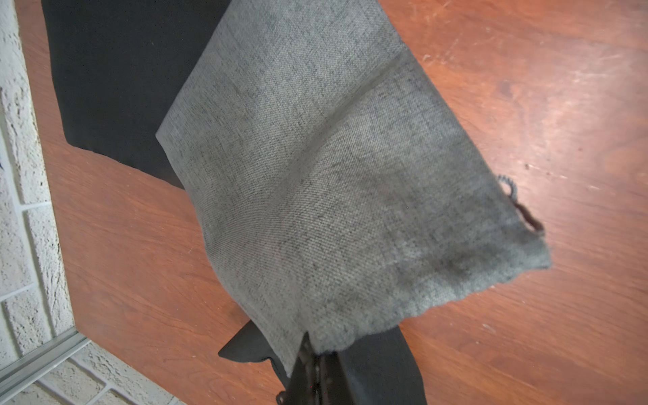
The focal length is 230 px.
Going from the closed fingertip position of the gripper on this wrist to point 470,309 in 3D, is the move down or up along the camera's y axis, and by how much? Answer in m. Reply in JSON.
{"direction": "down", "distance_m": 0.031}

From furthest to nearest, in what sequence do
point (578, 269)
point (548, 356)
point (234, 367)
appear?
1. point (234, 367)
2. point (548, 356)
3. point (578, 269)

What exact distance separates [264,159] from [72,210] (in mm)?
380

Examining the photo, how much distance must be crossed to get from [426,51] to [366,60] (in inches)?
1.80

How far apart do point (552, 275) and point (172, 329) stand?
45.4 cm

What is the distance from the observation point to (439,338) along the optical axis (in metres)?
0.215

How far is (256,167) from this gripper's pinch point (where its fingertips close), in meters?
0.113

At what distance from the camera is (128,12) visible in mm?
201

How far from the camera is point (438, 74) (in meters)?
0.157

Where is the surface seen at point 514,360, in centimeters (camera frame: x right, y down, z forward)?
(17.3, 12.5, 20.0)

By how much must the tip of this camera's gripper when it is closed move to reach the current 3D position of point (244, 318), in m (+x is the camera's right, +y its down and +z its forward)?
(-0.094, 0.078, 0.191)

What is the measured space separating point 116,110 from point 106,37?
0.202 feet

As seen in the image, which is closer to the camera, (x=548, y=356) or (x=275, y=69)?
(x=275, y=69)

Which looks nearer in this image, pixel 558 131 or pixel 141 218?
pixel 558 131

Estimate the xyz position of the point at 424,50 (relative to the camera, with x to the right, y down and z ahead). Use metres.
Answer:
(0.072, -0.102, 0.156)

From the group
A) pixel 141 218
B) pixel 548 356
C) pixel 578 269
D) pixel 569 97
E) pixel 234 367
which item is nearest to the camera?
pixel 569 97

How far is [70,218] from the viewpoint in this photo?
0.350 metres

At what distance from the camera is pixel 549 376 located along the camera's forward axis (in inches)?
7.66

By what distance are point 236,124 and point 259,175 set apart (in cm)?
4.2

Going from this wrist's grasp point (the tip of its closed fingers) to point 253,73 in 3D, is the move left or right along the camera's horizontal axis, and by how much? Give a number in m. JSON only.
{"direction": "left", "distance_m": 0.046}

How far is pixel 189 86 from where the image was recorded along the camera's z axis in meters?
0.188

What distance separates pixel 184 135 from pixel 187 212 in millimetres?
100

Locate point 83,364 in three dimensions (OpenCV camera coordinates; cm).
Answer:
(-46.6, 28.8, 44.8)

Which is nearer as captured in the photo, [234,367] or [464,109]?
[464,109]

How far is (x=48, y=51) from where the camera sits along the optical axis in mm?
246

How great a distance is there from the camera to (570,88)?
0.140 m

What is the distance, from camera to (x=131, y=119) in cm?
23.7
